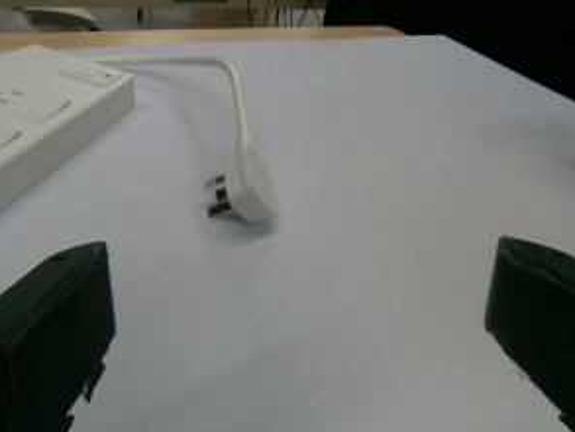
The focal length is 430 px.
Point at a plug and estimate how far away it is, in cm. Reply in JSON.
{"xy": [242, 187], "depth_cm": 22.2}
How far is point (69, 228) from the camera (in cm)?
22.2
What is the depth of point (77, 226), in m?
0.224
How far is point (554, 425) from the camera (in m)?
0.185
